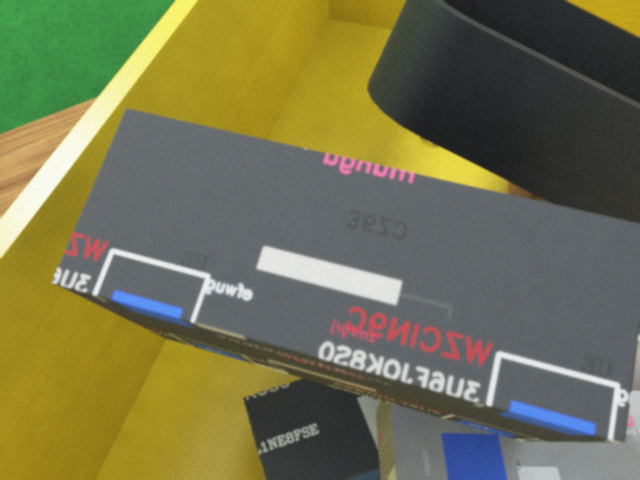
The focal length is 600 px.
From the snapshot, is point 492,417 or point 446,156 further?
point 446,156

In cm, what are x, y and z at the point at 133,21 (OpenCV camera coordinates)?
(-27.1, -31.8, 87.3)

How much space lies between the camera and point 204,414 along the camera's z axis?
0.35 m

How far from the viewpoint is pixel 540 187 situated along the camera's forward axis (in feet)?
0.90

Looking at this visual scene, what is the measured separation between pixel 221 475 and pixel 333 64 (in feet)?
1.23

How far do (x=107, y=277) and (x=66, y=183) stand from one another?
3.33 inches

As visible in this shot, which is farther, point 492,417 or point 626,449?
point 626,449

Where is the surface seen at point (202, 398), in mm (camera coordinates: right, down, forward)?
(-70, 95, 359)

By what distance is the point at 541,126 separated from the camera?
0.26 metres

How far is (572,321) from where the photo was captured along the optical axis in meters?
0.16

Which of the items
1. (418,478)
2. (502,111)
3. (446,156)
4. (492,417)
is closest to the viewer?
(492,417)

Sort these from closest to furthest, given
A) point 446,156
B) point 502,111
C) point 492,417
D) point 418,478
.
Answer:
point 492,417 → point 418,478 → point 502,111 → point 446,156

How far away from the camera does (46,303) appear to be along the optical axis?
25.0cm

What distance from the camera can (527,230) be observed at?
0.568 ft

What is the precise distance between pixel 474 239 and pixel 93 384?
8.62 inches

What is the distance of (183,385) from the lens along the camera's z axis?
36.4cm

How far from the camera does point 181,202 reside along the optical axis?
18.4 cm

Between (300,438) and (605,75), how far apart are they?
313 millimetres

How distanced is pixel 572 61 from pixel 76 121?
394 millimetres

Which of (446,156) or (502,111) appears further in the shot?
(446,156)

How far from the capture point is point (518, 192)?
44.1 centimetres

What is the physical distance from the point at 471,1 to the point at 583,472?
0.988ft

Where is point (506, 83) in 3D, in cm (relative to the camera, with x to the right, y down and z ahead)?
(7.9, -6.7, 25.6)
